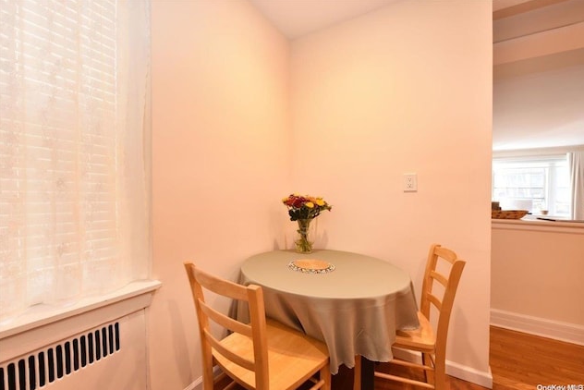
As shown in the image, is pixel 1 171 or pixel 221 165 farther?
pixel 221 165

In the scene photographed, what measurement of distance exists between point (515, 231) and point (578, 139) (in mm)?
5549

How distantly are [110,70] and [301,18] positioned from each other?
1.46 m

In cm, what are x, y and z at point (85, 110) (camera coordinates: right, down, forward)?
(-78, -32, 94)

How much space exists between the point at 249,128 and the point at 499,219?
240 cm

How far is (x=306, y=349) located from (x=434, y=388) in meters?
0.65

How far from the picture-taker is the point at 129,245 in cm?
109

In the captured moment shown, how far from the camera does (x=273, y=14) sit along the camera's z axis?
1.85 meters

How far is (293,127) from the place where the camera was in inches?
84.6

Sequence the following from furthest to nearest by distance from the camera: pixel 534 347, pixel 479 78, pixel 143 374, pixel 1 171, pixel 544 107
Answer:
1. pixel 544 107
2. pixel 534 347
3. pixel 479 78
4. pixel 143 374
5. pixel 1 171

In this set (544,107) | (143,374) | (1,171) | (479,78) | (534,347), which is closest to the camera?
(1,171)

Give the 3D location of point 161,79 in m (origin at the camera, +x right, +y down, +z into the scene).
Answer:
(-0.62, -0.55, 1.18)

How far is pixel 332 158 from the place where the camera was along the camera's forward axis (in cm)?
196

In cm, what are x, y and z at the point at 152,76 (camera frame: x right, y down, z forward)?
(-65, -55, 114)

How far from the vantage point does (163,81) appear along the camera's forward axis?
1190 mm

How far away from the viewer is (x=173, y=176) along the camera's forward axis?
123 cm

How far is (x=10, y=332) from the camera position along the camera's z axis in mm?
732

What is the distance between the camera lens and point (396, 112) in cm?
171

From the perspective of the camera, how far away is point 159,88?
1174 mm

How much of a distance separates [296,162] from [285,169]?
0.42 feet

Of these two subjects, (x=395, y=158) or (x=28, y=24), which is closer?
(x=28, y=24)

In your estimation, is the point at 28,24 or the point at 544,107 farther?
the point at 544,107

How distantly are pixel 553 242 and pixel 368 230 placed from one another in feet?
5.28
